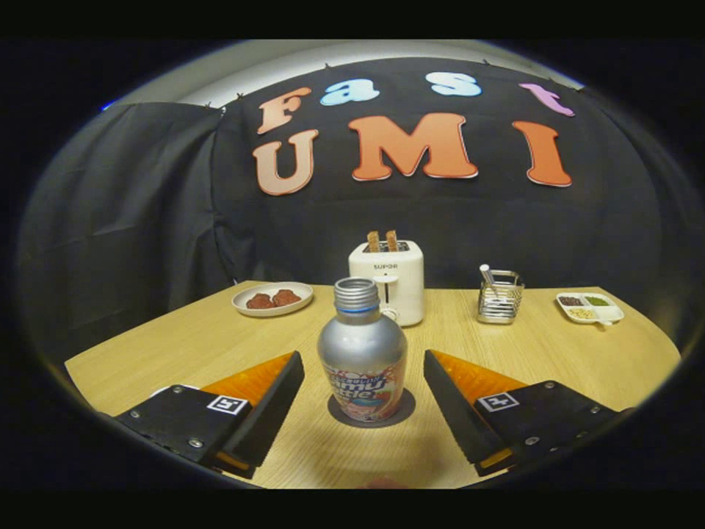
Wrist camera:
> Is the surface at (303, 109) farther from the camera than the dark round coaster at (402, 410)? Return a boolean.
true
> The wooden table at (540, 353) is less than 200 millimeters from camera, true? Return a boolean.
false
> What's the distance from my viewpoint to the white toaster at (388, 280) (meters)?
roughly 0.390 meters
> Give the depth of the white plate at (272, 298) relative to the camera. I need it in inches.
roughly 24.2 inches
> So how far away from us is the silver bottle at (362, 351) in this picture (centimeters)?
roughly 16.1 centimeters
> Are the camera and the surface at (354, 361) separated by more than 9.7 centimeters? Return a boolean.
true
